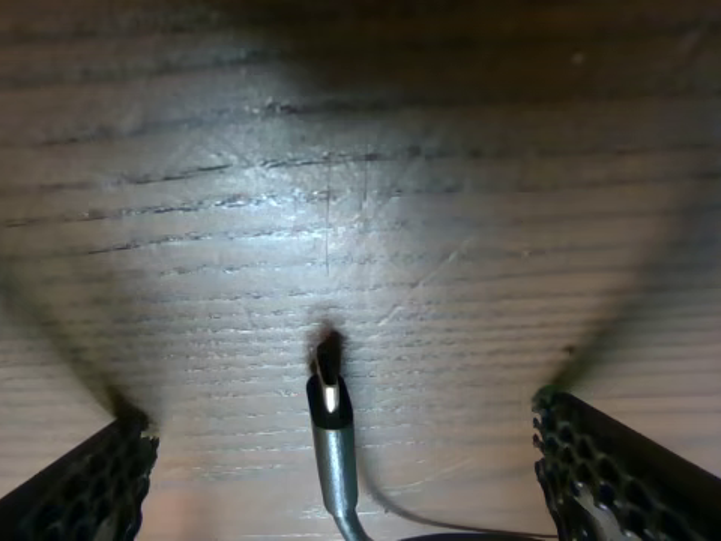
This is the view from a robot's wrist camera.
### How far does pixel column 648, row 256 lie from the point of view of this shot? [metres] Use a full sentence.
Measured from the camera, pixel column 648, row 256 is 0.065 m away.

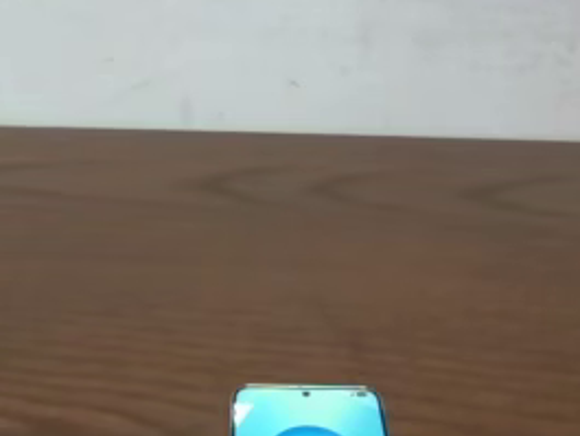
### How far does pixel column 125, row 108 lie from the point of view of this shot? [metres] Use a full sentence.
Measured from the camera, pixel column 125, row 108 is 0.612 m away.

